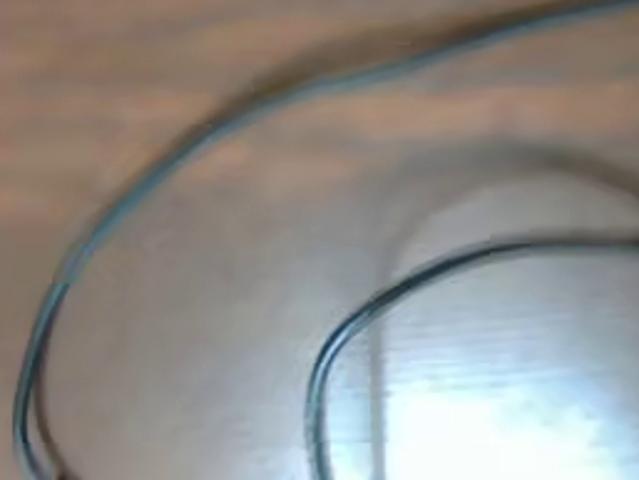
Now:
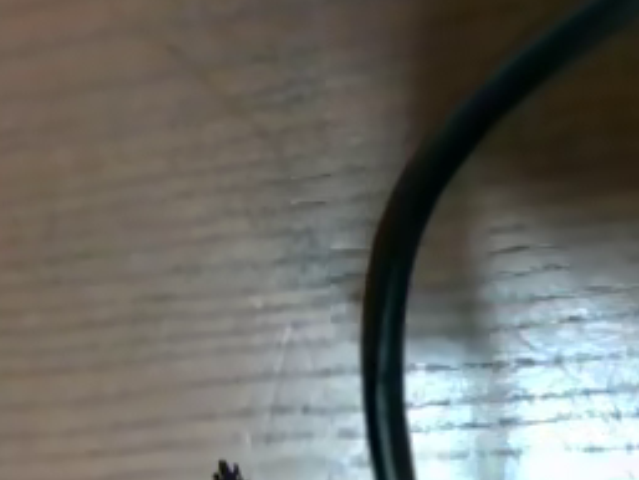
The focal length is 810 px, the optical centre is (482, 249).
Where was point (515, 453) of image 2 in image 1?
[381, 461]
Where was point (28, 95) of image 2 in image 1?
[165, 292]
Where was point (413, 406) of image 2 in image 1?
[335, 438]
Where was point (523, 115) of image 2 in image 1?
[384, 311]
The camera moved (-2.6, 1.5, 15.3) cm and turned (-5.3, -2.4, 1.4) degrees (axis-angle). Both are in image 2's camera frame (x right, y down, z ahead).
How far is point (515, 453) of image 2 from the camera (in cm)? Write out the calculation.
Match in image 1: (381, 461)
Lens distortion: small
With the camera's turn undone = (381, 461) rotated by (5.3, 2.4, -1.4) degrees = (421, 384)
Shift in x = 421 − 515 = -94 px
Pixels from centre = 421 − 482 = -61 px
Depth = (focal length × move right − pixels from centre × move ahead) / shift = (810 × (-2.6) − (-61) × 15.3) / (-94) = (-2106 − (-933.3)) / (-94) = -1172.7 / (-94) = 12.5 cm
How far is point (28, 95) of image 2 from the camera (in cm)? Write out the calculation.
Match in image 1: (165, 292)
Lens distortion: small
With the camera's turn undone = (165, 292) rotated by (5.3, 2.4, -1.4) degrees = (204, 224)
Shift in x = 204 − 28 = 176 px
Pixels from centre = 204 − 482 = -278 px
Depth = (focal length × move right − pixels from centre × move ahead) / shift = (810 × (-2.6) − (-278) × 15.3) / 176 = (-2106 − (-4253.4)) / 176 = 2147.4 / 176 = 12.2 cm
